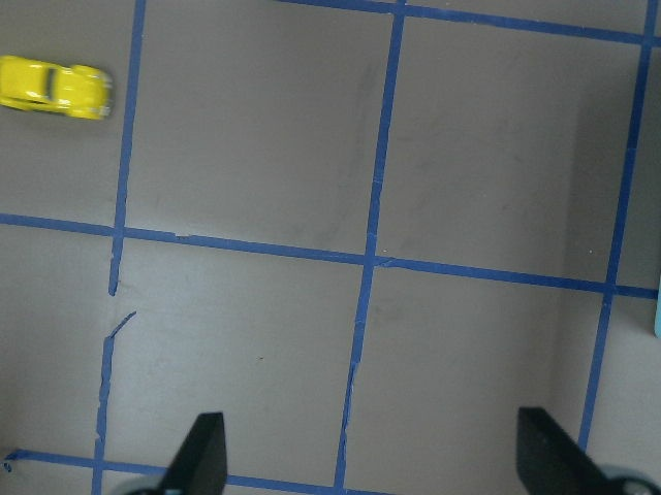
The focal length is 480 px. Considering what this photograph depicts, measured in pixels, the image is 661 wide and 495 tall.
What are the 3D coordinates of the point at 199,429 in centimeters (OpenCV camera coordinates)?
(-3.8, 5.1, 13.2)

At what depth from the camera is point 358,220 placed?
1.525 ft

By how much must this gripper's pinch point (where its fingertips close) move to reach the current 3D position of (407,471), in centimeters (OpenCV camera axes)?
(6.1, 17.2, 32.6)

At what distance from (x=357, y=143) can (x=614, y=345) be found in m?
0.324

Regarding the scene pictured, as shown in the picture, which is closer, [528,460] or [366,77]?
[528,460]

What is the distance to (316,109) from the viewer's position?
17.97 inches

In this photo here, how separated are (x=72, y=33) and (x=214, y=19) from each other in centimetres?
13.7

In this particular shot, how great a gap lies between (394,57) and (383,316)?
25.0 centimetres

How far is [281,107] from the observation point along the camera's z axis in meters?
0.456

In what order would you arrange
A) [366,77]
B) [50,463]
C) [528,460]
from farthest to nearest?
[50,463]
[366,77]
[528,460]

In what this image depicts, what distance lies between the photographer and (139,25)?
0.452 m

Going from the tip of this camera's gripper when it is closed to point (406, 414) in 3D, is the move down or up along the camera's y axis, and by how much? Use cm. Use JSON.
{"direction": "down", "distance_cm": 11.1}

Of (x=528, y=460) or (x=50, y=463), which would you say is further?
(x=50, y=463)

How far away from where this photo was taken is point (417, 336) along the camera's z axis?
0.474 meters

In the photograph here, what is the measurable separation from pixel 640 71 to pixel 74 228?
1.857 feet

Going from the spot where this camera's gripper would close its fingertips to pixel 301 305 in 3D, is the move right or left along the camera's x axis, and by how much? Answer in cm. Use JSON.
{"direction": "left", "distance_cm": 4.6}

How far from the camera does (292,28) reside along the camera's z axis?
450 mm

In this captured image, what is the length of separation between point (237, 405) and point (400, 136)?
12.29 inches

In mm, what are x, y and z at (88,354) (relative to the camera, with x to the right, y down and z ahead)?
(-248, 110, 476)

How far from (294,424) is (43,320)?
0.271 meters

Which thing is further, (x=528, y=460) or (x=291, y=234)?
(x=291, y=234)

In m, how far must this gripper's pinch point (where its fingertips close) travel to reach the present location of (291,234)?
0.319

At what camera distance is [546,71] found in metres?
0.453

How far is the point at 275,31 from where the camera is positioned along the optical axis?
451mm

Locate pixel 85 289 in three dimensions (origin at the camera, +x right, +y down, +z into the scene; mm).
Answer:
(-248, 45, 471)

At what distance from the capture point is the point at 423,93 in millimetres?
455

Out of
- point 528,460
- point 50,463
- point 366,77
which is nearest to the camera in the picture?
point 528,460
